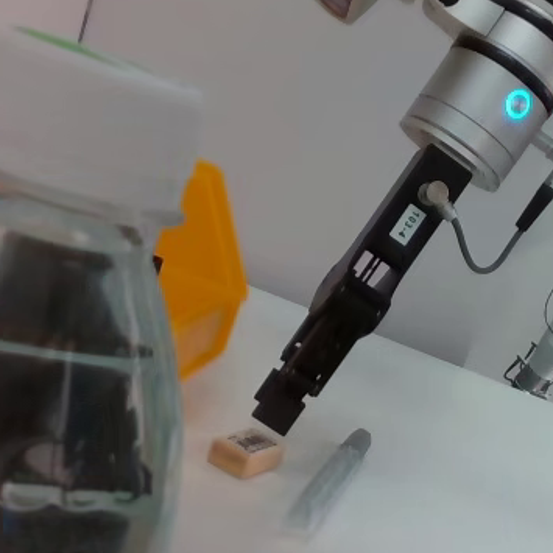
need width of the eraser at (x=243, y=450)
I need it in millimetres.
Close to 34 millimetres.
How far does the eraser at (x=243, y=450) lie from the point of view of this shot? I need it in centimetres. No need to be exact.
44 centimetres from the camera.
